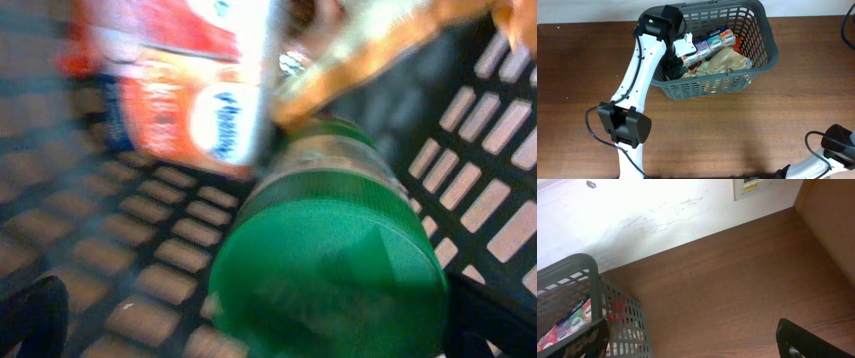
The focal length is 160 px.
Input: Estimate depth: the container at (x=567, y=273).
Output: 38.9cm
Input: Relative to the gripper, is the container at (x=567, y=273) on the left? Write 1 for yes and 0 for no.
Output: 1
